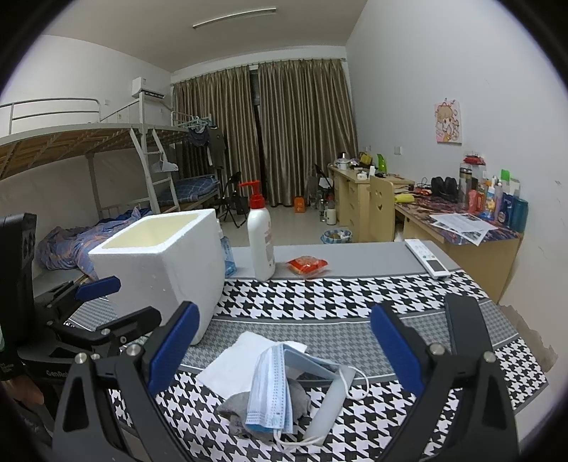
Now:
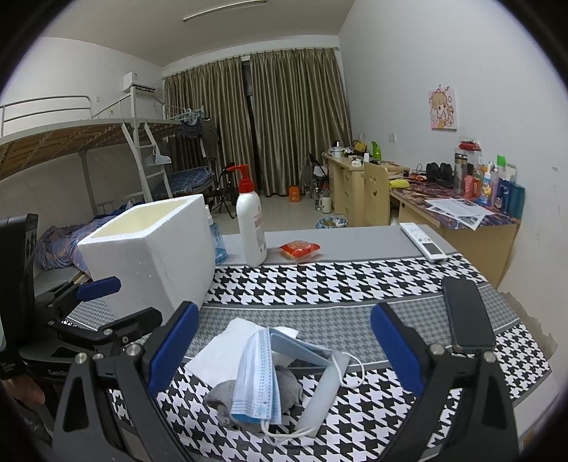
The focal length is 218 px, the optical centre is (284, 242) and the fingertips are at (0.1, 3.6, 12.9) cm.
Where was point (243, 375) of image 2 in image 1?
[257, 388]
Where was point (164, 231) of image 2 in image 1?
[178, 246]
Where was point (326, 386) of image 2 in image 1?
[332, 398]
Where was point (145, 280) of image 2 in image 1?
[159, 293]
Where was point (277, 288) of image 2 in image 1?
[285, 303]
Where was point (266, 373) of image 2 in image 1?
[279, 386]
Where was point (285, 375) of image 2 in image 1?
[295, 387]
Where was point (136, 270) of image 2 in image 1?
[149, 283]
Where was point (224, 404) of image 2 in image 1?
[238, 415]
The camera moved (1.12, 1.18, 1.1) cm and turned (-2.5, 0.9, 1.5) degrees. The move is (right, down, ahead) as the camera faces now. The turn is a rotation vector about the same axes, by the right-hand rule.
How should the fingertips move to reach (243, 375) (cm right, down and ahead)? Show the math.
Same point in image 1: (257, 388)
Lens distortion: too large to triangulate
Depth by eye ~ 15.4 cm
Right of the camera ~ -3.4 cm
Down from the camera ~ 11.0 cm
From the fingertips = (right, down, depth) - fingertips = (-3.4, 11.0, 15.4) - (0.1, 3.6, 12.9) = (-3.5, 7.4, 2.5) cm
Between the fingers? no
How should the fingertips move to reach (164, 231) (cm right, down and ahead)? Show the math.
Same point in image 1: (178, 246)
Lens distortion: too large to triangulate
Depth by eye ~ 24.2 cm
Right of the camera ~ -15.0 cm
Down from the camera ~ -1.4 cm
From the fingertips = (right, down, depth) - fingertips = (-15.0, -1.4, 24.2) - (0.1, 3.6, 12.9) = (-15.1, -5.0, 11.3) cm
Between the fingers? no
